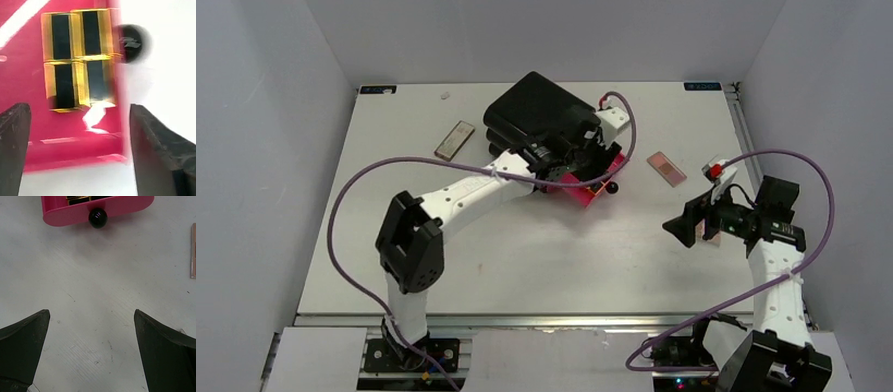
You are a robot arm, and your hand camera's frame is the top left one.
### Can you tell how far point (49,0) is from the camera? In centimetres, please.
Roughly 29.0 cm.

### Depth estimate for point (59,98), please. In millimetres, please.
Roughly 250 mm.

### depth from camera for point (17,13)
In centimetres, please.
Roughly 28.7 cm.

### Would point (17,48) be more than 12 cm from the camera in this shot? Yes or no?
Yes.

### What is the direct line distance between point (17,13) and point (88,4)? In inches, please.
Roughly 2.7 in.

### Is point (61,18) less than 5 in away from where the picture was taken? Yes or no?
No.

